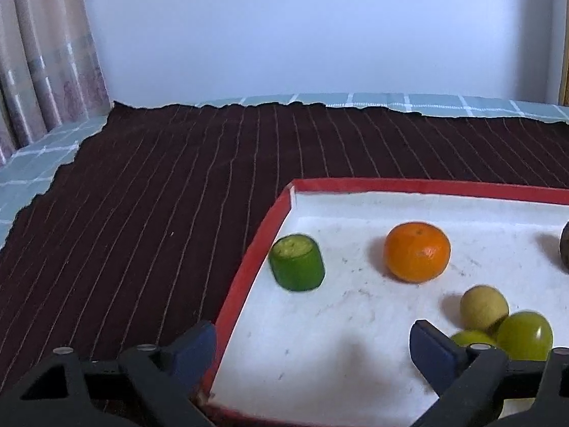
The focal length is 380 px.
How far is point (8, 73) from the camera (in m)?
0.636
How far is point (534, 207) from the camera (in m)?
0.271
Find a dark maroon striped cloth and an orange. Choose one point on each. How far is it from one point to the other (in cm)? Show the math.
Dark maroon striped cloth: pixel (138, 235), depth ≈ 31.5 cm
Orange: pixel (417, 249), depth ≈ 23.2 cm
Gap in the image plane ≈ 22.2 cm
Depth gap = 31.5 − 23.2 = 8.3 cm
Total distance = √(gap in the image plane² + depth gap²) = √(22.2² + 8.3²) = 23.7 cm
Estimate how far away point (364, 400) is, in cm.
18.4
